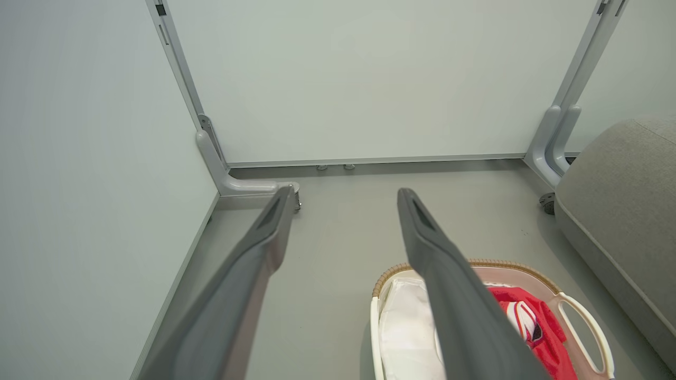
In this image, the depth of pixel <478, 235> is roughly 25 in.
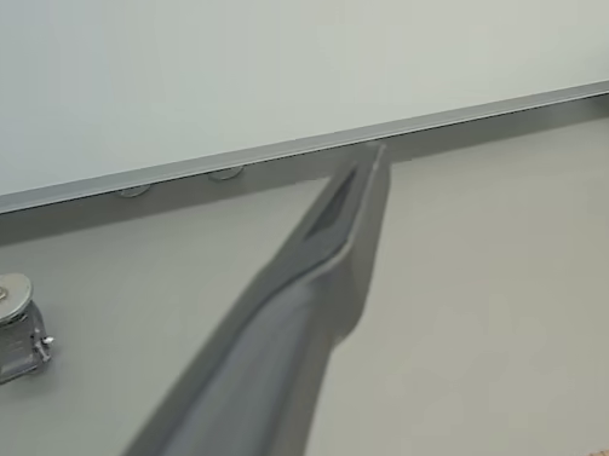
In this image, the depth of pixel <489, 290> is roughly 22 in.
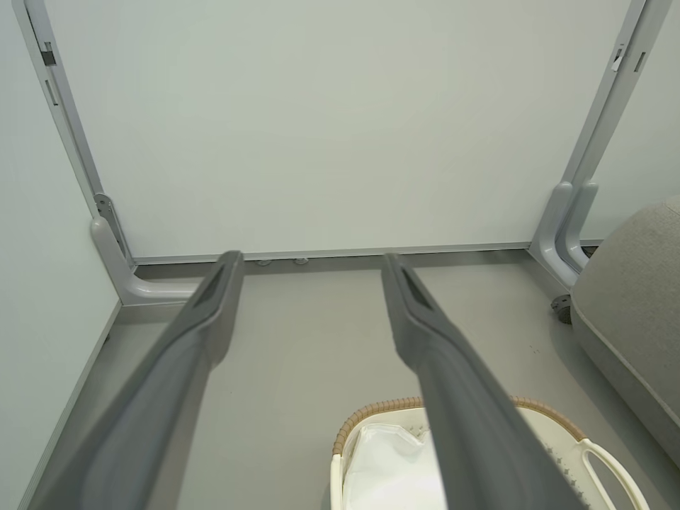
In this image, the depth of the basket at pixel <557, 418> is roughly 17 in.
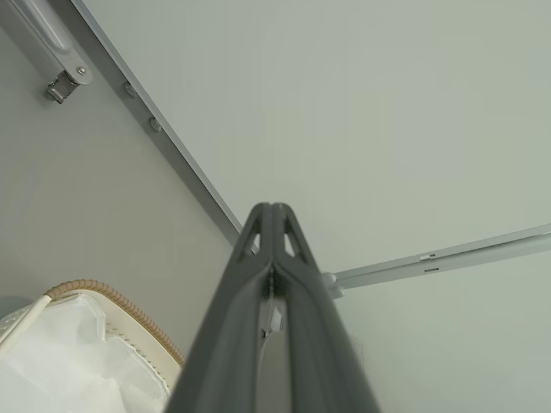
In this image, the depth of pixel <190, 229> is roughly 32 in.
